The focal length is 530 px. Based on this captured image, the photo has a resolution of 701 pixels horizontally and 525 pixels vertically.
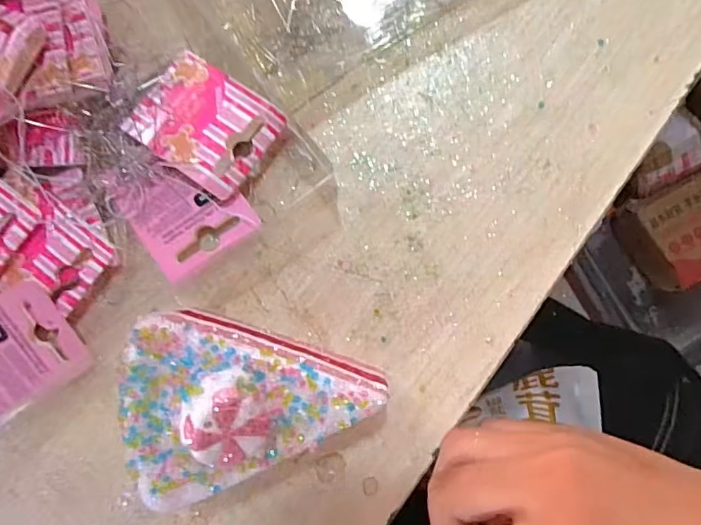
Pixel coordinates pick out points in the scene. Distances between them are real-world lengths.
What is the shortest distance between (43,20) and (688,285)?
34.38 inches

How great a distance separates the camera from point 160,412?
175 millimetres

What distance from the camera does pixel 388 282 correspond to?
0.223 m

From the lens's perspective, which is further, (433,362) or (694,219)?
(694,219)

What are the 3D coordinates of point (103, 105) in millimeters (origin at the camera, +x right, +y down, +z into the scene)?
(-104, -67, 223)

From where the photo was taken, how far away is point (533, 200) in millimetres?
219

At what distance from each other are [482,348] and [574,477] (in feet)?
0.201

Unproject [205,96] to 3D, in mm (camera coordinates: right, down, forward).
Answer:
(-60, -70, 219)

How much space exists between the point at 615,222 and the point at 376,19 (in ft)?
2.529

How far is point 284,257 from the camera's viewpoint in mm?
227

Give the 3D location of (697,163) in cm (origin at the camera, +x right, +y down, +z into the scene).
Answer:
(50.5, -14.4, 74.9)

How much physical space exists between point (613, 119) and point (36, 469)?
0.946ft

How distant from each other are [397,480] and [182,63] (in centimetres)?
19.8

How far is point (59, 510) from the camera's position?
0.761ft

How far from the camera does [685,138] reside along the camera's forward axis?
0.741 m

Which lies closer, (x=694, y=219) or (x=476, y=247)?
(x=476, y=247)

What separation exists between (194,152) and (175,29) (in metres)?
0.063

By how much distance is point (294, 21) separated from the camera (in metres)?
0.227

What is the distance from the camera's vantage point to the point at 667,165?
755 millimetres

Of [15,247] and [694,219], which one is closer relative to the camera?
[15,247]

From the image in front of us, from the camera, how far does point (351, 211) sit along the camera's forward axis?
22.5cm
